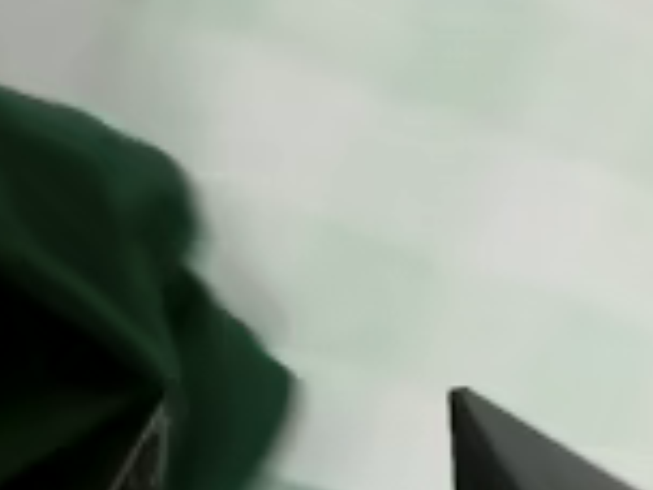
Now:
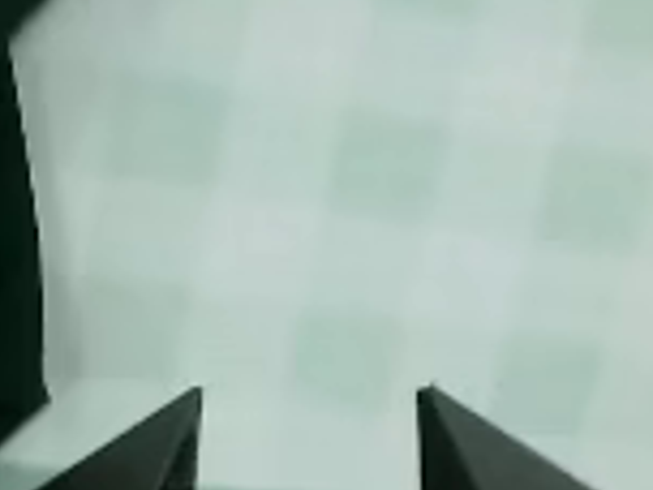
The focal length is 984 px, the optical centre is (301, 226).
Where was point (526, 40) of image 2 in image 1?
out of view
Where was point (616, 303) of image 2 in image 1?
out of view
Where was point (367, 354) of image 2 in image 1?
[615, 350]
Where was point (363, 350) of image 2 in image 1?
[610, 344]
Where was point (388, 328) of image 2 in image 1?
[646, 322]
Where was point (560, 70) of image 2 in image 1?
out of view
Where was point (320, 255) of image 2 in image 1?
[580, 218]
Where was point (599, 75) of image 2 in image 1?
out of view
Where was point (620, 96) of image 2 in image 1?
out of view
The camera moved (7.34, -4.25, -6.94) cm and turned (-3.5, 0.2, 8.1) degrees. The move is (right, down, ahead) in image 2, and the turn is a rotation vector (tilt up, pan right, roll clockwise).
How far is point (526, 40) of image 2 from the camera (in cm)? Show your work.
In image 1: out of view, so can't triangulate
Estimated depth ~ 36.1 cm
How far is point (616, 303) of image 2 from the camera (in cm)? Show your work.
In image 1: out of view, so can't triangulate
Estimated depth ~ 38.2 cm
